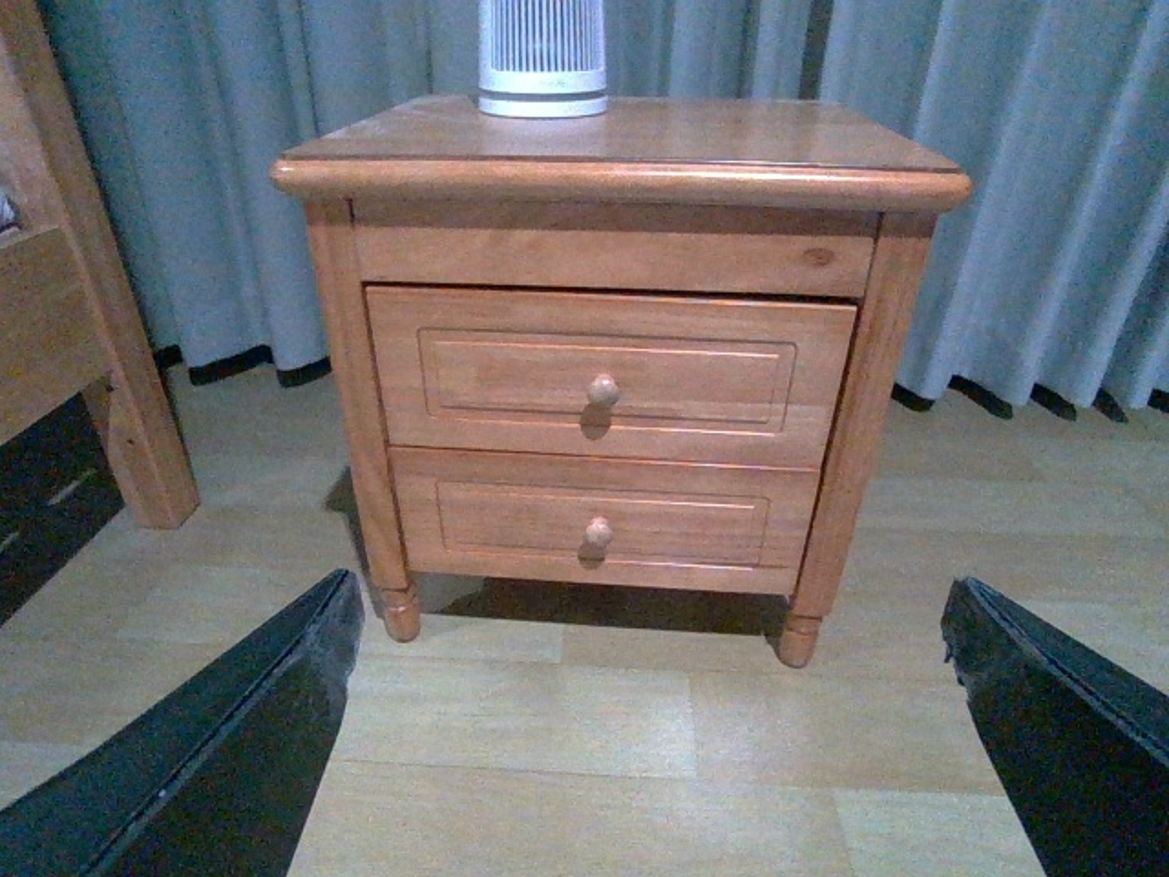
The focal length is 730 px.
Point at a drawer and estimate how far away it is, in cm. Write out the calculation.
Location: (484, 369)
Opposite edges: (376, 361), (838, 387)
Apparent size = sqrt((838 - 376)^2 + (387 - 361)^2) = 463 px
Real size ≈ 34.9 cm
Distance from the camera = focal length * real size / apparent size = 730 * 34.9 / 463 = 55.0 cm
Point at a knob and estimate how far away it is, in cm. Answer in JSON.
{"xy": [598, 534], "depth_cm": 61.7}
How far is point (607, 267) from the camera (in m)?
0.500
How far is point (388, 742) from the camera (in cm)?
66.3
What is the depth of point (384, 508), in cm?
62.5
